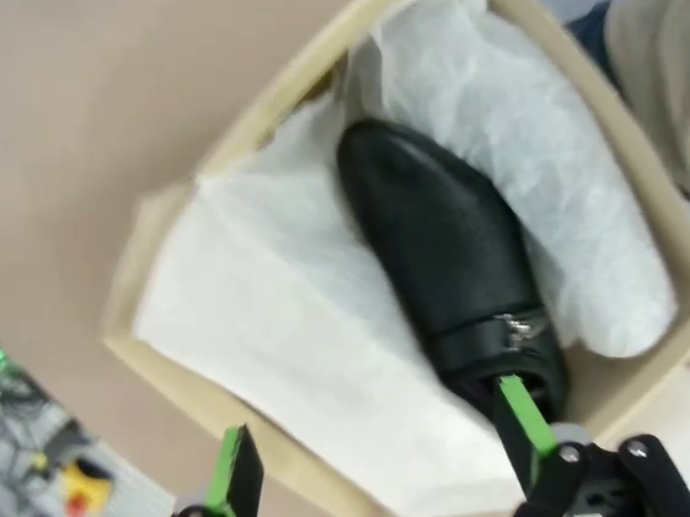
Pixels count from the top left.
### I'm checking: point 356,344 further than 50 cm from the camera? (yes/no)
no

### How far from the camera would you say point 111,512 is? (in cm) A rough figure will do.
about 67 cm

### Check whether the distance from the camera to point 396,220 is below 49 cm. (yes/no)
yes

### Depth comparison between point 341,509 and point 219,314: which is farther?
point 341,509

